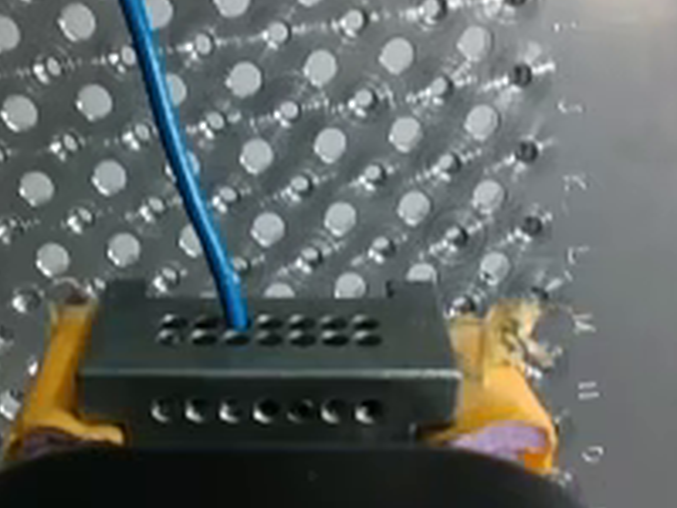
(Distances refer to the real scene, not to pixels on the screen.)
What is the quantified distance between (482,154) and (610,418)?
8.8 centimetres

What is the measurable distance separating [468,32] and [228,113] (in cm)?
6.6

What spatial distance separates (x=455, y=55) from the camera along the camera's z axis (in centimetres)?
26.9

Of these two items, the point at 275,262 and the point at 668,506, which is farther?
the point at 668,506

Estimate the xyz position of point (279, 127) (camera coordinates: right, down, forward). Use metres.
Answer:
(-0.016, -0.034, 0.271)

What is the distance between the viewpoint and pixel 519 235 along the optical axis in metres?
0.284

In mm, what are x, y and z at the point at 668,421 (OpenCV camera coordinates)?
(95, 49, 301)

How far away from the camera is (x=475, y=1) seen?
26.6 centimetres

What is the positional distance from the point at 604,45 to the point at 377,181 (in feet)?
0.222

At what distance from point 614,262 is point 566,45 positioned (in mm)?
61

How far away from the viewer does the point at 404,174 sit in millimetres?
277

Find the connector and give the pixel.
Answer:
(262, 360)

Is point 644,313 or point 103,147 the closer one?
point 103,147

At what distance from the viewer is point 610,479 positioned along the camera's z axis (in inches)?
12.01

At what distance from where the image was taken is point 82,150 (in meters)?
0.269

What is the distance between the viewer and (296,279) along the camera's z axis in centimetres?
28.3

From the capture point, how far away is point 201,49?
0.265 meters
